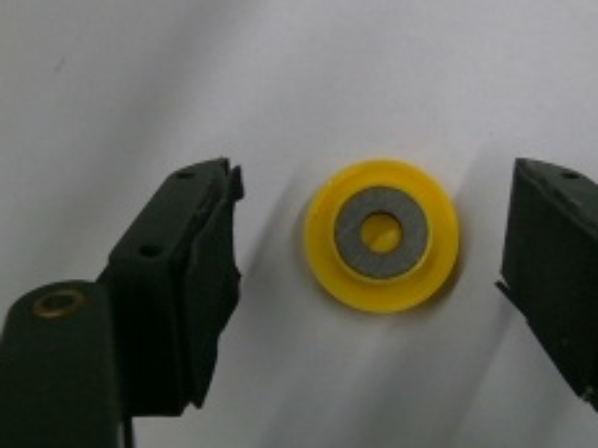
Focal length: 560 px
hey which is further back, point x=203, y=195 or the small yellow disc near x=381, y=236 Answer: small yellow disc near x=381, y=236
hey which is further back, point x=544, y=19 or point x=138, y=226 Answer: point x=544, y=19
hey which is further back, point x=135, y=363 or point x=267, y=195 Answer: point x=267, y=195
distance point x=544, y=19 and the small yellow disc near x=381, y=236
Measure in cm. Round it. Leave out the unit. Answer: 6
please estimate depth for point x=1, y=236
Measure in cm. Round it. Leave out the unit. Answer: 12
